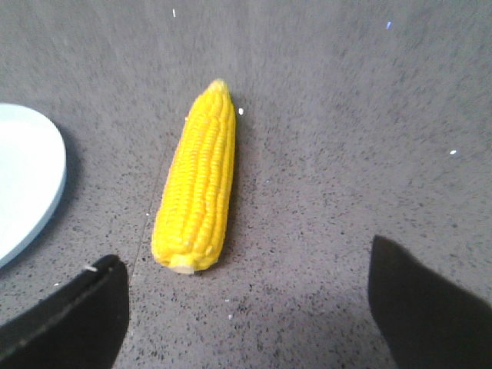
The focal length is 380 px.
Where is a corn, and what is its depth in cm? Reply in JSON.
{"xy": [188, 234], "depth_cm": 24.4}
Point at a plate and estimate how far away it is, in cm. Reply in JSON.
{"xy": [33, 172], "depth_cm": 33.4}
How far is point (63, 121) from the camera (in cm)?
37.6
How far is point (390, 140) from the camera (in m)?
0.334
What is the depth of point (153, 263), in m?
0.286
